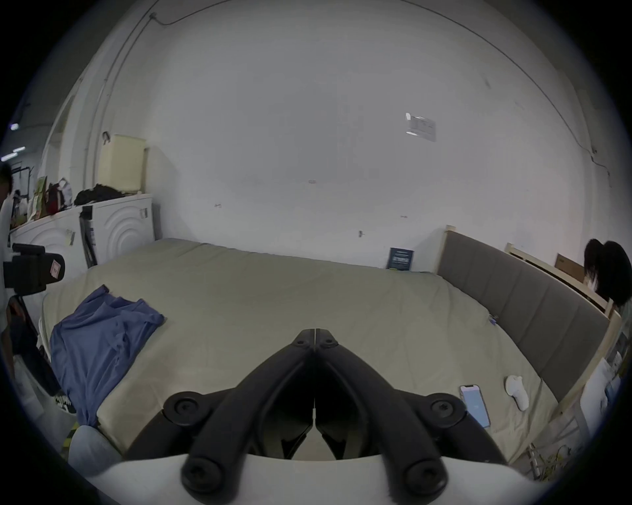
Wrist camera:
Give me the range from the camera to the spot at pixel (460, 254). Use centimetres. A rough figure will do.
87 cm
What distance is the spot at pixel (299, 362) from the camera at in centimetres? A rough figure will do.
8 cm
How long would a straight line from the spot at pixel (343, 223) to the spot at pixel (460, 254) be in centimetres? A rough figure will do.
75 cm
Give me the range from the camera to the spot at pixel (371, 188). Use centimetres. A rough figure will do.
109 cm
